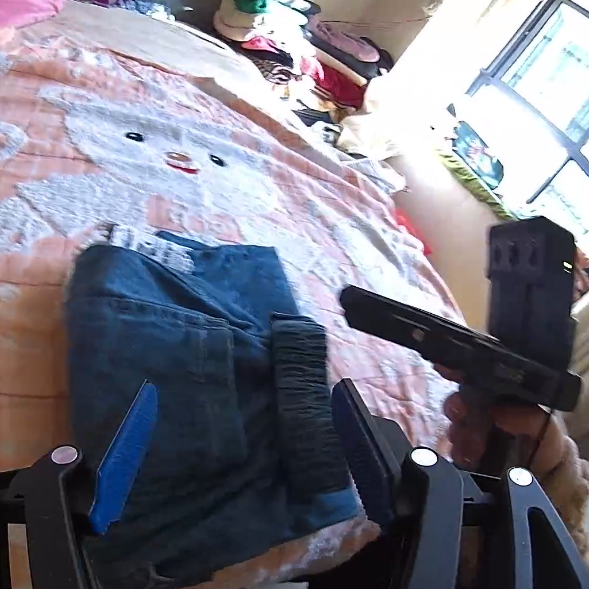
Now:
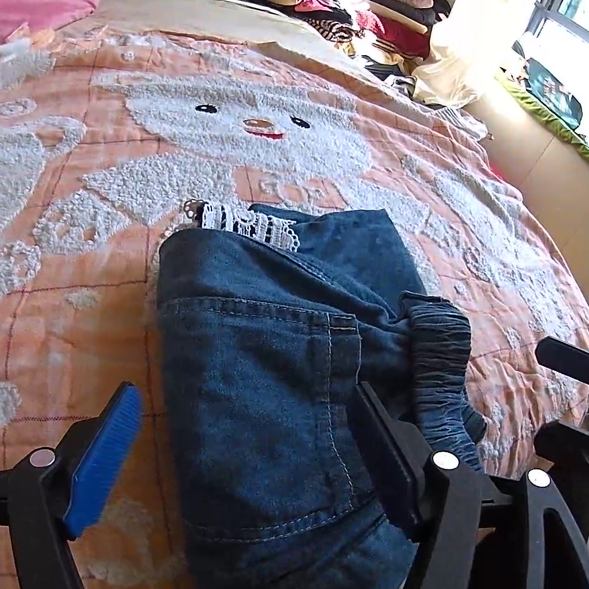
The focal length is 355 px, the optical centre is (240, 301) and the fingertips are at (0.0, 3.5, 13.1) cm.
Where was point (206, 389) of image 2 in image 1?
[97, 369]
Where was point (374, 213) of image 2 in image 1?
[264, 249]
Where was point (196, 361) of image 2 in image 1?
[91, 346]
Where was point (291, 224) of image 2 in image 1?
[188, 251]
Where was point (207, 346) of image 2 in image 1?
[101, 335]
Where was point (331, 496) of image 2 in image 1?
[200, 468]
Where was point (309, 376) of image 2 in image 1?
[184, 358]
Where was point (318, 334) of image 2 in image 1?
[193, 328]
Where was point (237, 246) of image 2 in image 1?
[137, 261]
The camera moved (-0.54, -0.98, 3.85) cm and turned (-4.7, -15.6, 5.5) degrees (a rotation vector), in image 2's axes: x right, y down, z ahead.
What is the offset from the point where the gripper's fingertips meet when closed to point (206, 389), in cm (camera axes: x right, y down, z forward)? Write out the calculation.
Match in image 1: (97, 369)
Lens distortion: too large to triangulate
Depth by eye ~ 14.1 cm
Right of the camera = (x - centre x) * depth / focal length = (206 - 240) * 14.1 / 355 = -1.4 cm
Down from the camera = (y - centre y) * depth / focal length = (389 - 301) * 14.1 / 355 = 3.5 cm
From the fingertips = (right, down, depth) - fingertips = (-1.4, 3.5, 14.1) - (0.0, 3.5, 13.1) = (-1.4, 0.0, 1.0) cm
Between the fingers? maybe
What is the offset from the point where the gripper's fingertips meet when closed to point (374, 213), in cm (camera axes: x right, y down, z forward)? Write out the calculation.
Match in image 1: (264, 249)
Lens distortion: too large to triangulate
Depth by eye ~ 24.3 cm
Right of the camera ~ 10.0 cm
Down from the camera ~ -6.5 cm
From the fingertips = (right, down, depth) - fingertips = (10.0, -6.5, 24.3) - (0.0, 3.5, 13.1) = (10.0, -10.0, 11.2) cm
Between the fingers? no
